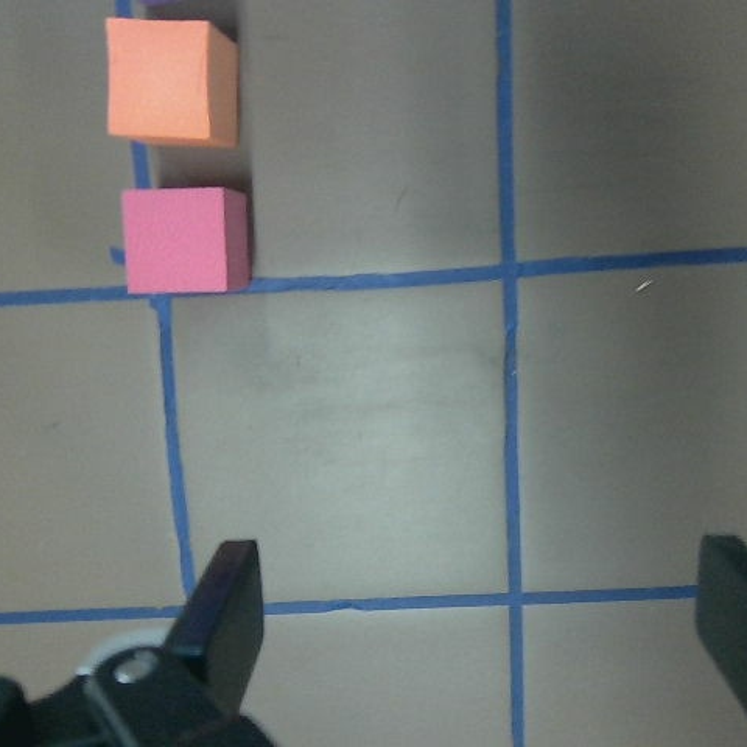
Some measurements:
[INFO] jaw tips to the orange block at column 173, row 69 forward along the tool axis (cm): 27.9
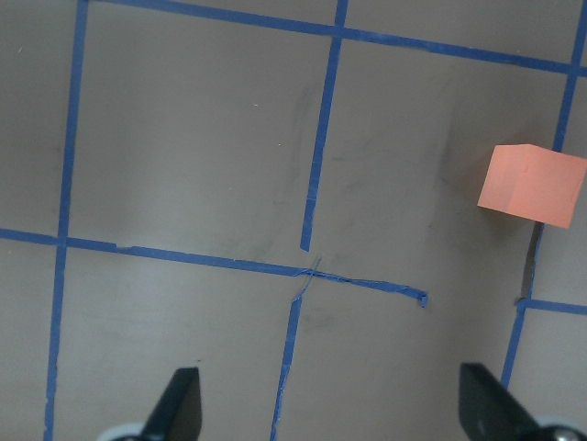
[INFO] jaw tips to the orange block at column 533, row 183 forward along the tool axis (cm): 22.3
